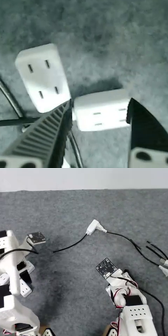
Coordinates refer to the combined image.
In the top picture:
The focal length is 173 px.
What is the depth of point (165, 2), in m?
0.138
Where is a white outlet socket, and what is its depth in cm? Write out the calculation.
Position in the image: (100, 113)
Opposite edges: (99, 92), (104, 130)
Apparent span = √((104 - 99)² + (130 - 92)²) = 38 px
True span ≈ 3.8 cm
Distance = focal length · true span / apparent span = 173 · 3.8 / 38 = 17.3 cm
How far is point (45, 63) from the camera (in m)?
0.144
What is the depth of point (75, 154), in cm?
19.3
